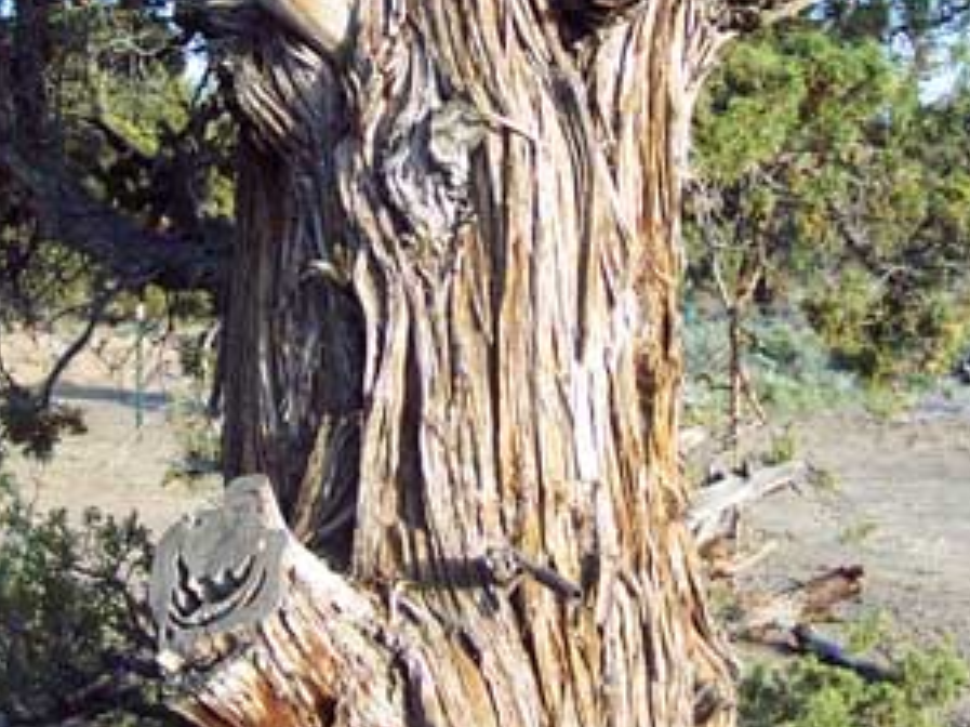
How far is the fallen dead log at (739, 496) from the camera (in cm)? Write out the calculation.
Opposite edges: (694, 540), (802, 460)
Real size ≈ 32.9 cm
Apparent size = √((802 − 694)² + (540 − 460)²) = 134 px
Focal length ≈ 1770 px
Depth = focal length × real size / apparent size = 1770 × 32.9 / 134 = 434.6 cm
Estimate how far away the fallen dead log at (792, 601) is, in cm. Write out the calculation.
Opposite edges: (737, 636), (865, 572)
Real size ≈ 41.8 cm
Apparent size = √((865 − 737)² + (636 − 572)²) = 143 px
Depth = focal length × real size / apparent size = 1770 × 41.8 / 143 = 517.4 cm
